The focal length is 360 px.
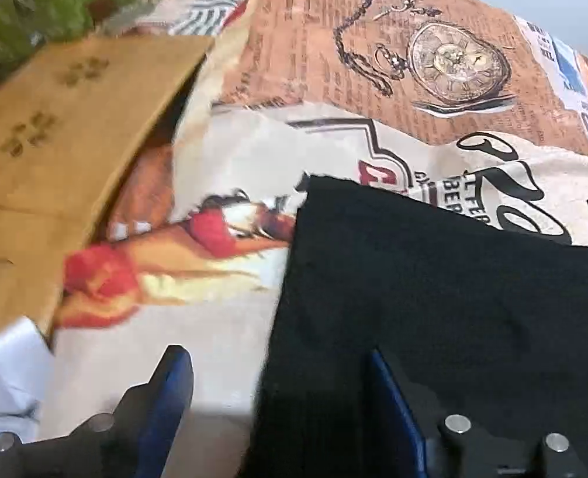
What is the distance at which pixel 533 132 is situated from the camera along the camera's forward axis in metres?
0.304

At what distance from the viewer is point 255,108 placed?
29.4 cm

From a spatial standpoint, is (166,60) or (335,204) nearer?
(335,204)

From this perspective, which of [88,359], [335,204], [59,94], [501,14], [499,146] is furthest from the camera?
[501,14]

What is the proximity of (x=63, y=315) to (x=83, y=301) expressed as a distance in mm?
20

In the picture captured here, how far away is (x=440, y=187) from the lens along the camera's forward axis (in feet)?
0.796

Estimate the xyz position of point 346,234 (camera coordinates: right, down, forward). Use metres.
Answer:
(0.025, -0.002, 0.169)

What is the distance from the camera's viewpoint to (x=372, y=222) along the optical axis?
172mm

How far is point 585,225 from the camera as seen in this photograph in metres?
0.208

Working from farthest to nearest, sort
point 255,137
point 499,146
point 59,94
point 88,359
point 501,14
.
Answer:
point 501,14, point 59,94, point 499,146, point 255,137, point 88,359

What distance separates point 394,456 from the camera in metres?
0.082

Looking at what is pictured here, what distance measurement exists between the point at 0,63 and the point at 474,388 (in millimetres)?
1600

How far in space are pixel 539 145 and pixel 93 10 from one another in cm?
94.8

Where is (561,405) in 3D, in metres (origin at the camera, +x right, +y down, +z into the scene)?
(0.119, 0.070, 0.112)

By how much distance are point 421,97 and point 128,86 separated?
33.9cm

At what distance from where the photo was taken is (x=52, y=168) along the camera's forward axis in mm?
293

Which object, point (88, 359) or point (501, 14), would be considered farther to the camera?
point (501, 14)

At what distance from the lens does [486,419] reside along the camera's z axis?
11.4 centimetres

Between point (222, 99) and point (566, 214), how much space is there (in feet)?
0.988

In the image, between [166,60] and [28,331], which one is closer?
[28,331]

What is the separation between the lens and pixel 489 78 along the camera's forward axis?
348 mm

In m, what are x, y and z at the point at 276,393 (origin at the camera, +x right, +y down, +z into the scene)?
(-0.006, 0.058, 0.125)

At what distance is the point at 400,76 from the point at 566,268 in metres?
0.294
